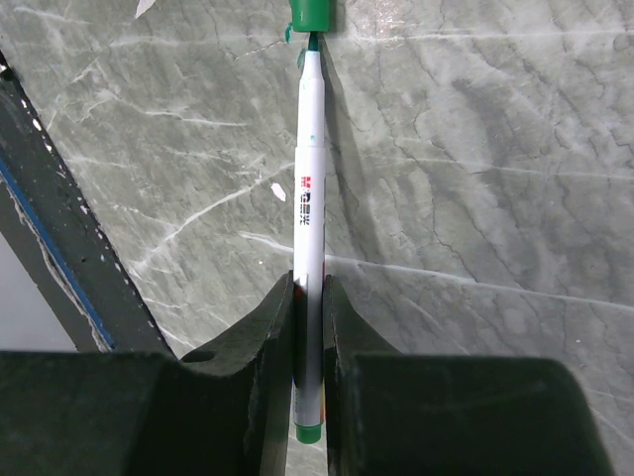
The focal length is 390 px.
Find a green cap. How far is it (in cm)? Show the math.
Location: (304, 17)
Edges: (292, 16), (328, 16)
Size in pixels = 328 - 292 = 36 px
True size ≈ 1.1 cm
Depth = focal length · true size / size in pixels = 390 · 1.1 / 36 = 11.9 cm
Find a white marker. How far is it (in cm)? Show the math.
Location: (309, 257)
Edges: (309, 39), (309, 442)
Size in pixels = 442 - 39 = 403 px
True size ≈ 13.1 cm
Depth = focal length · true size / size in pixels = 390 · 13.1 / 403 = 12.7 cm
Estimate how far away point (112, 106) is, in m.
0.181
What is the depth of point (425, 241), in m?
0.135
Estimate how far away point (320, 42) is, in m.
0.124
